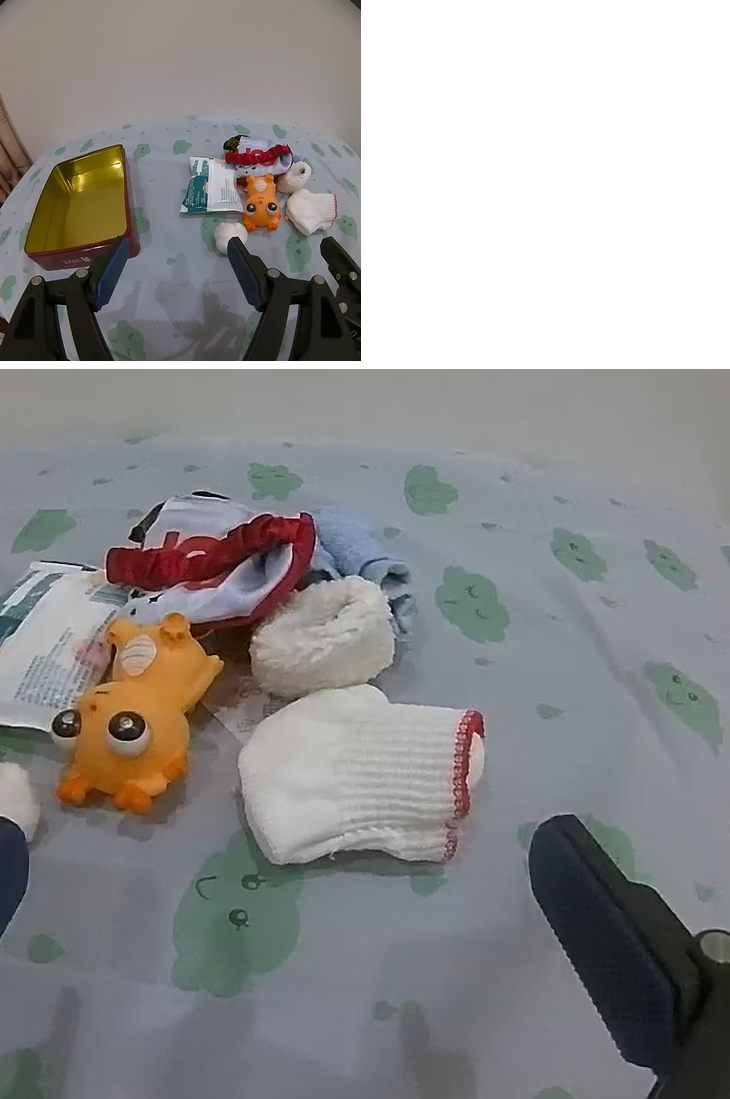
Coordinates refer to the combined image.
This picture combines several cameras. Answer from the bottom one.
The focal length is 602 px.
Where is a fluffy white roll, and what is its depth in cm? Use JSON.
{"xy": [323, 634], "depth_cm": 23.8}
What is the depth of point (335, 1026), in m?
0.163
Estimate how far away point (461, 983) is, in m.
0.173
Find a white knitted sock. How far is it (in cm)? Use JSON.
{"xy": [361, 780], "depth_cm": 20.3}
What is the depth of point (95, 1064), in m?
0.149
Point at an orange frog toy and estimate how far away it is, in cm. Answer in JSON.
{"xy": [138, 721], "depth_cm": 21.0}
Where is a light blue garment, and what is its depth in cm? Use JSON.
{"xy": [351, 545], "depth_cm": 28.6}
